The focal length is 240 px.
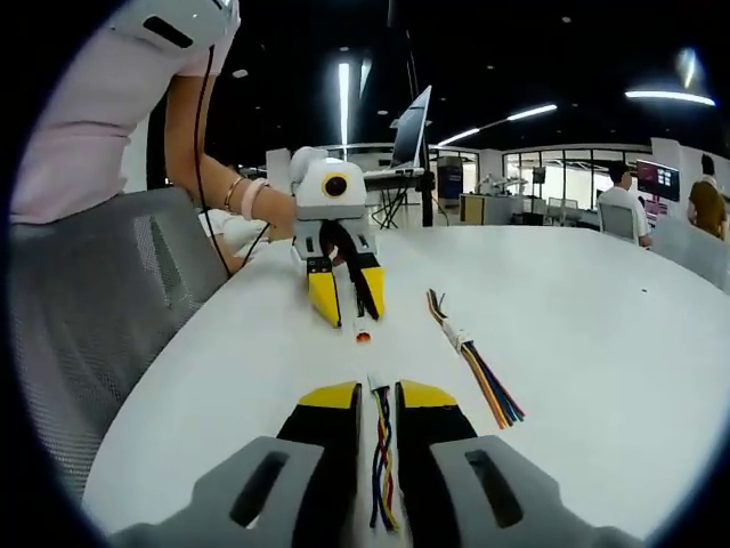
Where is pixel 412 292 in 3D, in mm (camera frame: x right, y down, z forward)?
(42, 15, 248)

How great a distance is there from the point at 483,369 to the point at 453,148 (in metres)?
6.076

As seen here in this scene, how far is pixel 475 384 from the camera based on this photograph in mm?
123

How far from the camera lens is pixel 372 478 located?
0.243 ft

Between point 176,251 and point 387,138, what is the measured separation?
608.6 centimetres

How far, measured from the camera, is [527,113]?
2.921 metres

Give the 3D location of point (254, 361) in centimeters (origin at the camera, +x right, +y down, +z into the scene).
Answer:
(-8.4, 5.9, 15.1)

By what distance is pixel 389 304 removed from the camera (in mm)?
227

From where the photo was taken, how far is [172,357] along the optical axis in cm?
14.3

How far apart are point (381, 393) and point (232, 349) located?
0.122m

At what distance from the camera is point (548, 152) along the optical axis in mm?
4004

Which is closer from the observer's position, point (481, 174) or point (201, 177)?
point (201, 177)

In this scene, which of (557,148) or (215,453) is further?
(557,148)

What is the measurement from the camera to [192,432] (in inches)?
3.34

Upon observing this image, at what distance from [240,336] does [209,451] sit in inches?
4.52

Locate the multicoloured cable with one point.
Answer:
[382, 457]

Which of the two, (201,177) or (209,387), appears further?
(201,177)

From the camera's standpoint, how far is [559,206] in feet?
12.416
